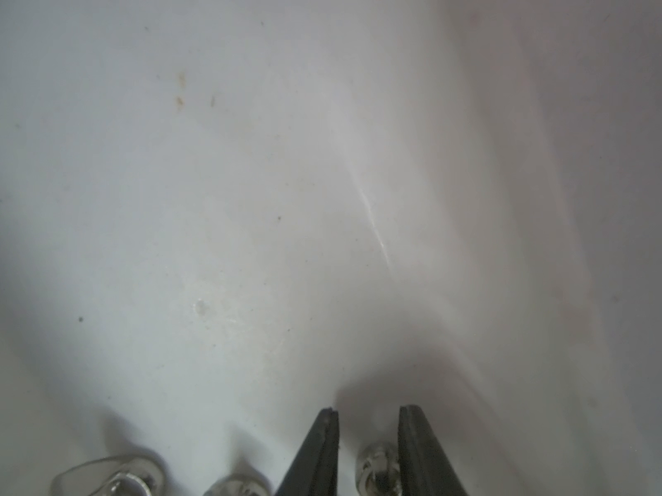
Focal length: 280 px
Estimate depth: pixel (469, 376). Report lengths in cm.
Close to 9 centimetres.
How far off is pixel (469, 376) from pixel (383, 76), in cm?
About 9 centimetres, straight-line.
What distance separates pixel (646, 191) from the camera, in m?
Roughly 0.08 metres.
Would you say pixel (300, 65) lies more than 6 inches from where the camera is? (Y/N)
N.
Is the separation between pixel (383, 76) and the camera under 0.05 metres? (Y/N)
N.
